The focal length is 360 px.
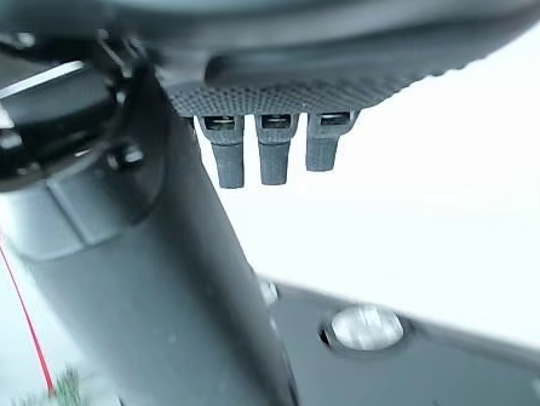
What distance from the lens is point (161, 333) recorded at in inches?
2.64

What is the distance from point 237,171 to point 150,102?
0.111m

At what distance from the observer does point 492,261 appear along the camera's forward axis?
0.672 metres

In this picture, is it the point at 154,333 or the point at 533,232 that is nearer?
the point at 154,333

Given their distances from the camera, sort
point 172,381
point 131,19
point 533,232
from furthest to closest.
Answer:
point 533,232 → point 172,381 → point 131,19

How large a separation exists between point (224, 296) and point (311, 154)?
0.102 meters

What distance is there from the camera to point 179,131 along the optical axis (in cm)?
6.4

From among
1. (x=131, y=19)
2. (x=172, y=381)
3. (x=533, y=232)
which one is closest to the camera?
(x=131, y=19)

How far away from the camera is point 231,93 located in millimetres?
82

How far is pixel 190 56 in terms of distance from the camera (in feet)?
0.184

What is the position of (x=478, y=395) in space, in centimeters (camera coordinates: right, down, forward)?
(32.8, 30.6, 59.8)

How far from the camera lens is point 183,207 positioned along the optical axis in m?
0.064

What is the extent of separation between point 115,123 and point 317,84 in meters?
0.040

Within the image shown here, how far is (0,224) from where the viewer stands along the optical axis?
0.169 feet

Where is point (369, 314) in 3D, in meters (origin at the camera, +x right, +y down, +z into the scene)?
(0.232, 0.265, 0.875)

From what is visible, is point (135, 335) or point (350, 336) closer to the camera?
point (135, 335)

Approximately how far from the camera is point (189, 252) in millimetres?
66

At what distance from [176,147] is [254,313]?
4.4cm

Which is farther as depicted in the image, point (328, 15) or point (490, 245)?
point (490, 245)

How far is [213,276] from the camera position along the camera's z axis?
0.235 ft

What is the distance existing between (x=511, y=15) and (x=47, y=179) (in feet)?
0.230

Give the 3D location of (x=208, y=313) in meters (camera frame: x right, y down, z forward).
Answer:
(-0.013, 0.023, 0.072)
